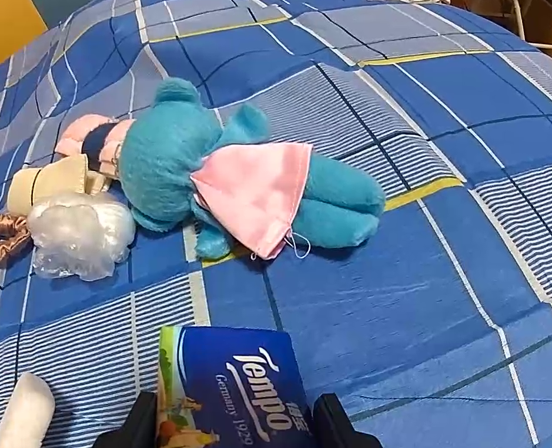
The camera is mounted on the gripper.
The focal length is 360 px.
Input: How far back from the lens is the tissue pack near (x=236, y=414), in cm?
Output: 10.0 centimetres
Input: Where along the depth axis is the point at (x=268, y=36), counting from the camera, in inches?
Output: 14.4 inches
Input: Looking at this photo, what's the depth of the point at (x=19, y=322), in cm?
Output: 20.3 centimetres
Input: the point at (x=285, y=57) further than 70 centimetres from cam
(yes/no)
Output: no
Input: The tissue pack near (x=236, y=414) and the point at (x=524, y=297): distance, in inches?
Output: 6.1 inches
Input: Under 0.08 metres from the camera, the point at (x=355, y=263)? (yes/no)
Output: no
